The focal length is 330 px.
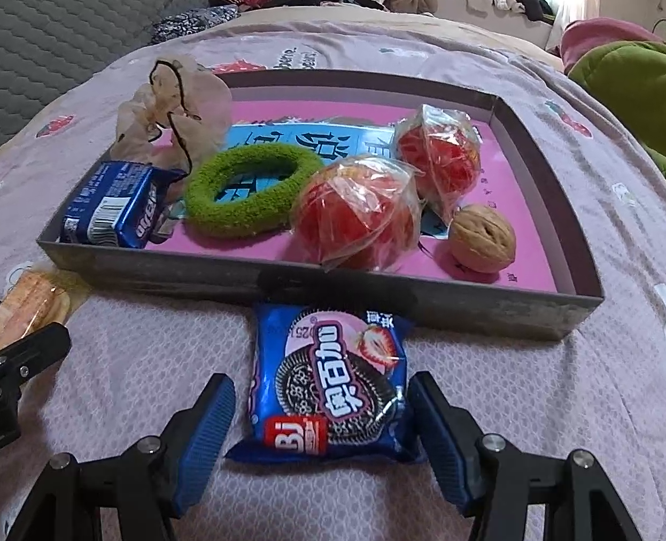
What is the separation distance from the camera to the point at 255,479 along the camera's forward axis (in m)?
0.096

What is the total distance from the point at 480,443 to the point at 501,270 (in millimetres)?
106

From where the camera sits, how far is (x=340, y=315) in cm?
11.7

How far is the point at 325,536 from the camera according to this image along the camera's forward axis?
82 millimetres

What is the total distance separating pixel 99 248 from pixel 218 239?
6.3 cm

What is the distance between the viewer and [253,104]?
271 mm

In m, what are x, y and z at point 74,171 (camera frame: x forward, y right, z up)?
(0.227, -0.240, 0.098)

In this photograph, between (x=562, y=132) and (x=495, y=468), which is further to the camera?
(x=562, y=132)

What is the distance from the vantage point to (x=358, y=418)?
0.093 meters

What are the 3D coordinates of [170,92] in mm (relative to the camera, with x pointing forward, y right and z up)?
(174, -105, 119)

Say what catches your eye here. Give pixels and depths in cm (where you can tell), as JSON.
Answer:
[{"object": "walnut", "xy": [481, 238], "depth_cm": 13.6}, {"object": "blue Oreo packet", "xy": [329, 385], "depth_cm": 10.1}, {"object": "pink bag", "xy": [177, 108], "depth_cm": 17.8}, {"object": "green ring", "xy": [250, 190]}, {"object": "tray", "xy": [272, 276], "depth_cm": 12.3}, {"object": "blue biscuit pack", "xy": [111, 206], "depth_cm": 14.6}]

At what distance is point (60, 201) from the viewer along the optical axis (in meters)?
0.200

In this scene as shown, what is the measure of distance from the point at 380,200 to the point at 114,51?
1.053 metres

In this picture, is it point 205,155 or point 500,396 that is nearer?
point 500,396

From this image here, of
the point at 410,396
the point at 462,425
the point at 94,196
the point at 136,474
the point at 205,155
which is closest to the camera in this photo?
the point at 136,474

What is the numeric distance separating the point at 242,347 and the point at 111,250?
0.076 meters

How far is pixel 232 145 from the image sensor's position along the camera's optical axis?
227 millimetres

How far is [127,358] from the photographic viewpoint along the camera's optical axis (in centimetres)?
12.6
